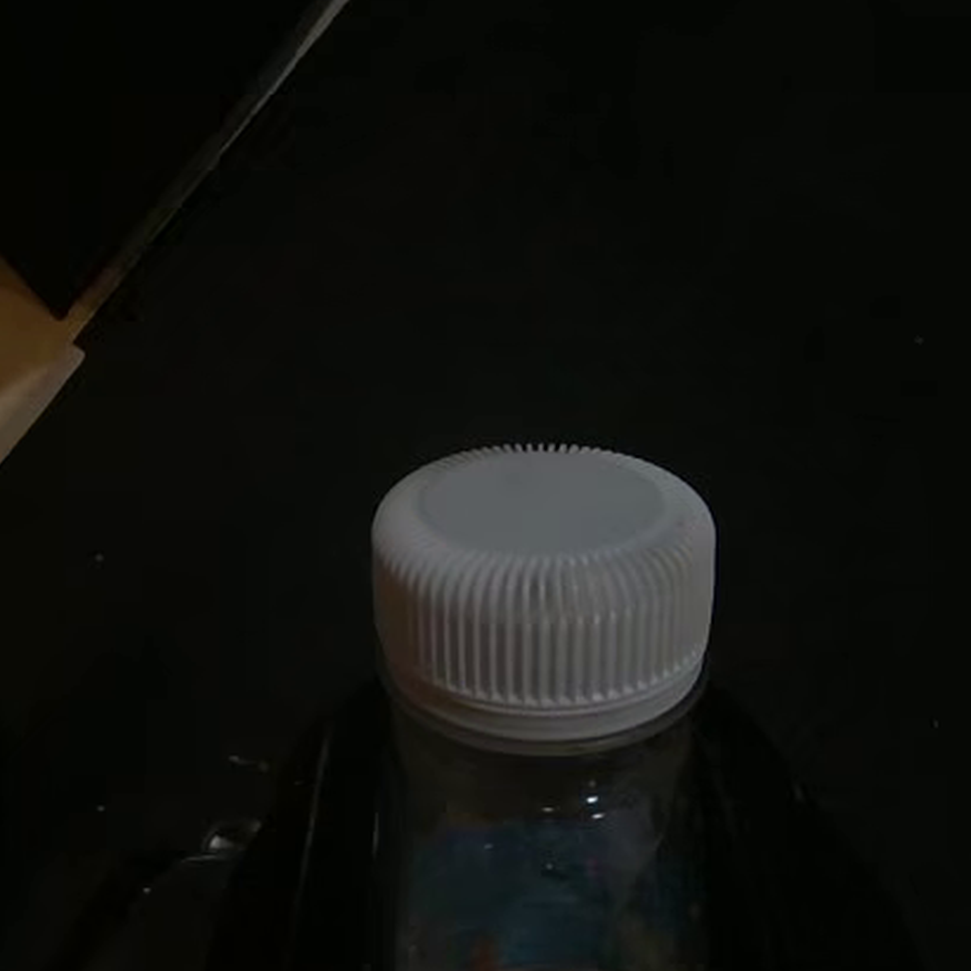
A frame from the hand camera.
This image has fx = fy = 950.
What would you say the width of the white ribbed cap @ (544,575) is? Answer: Roughly 2.6 cm.
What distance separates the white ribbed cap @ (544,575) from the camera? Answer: Roughly 6.7 cm.
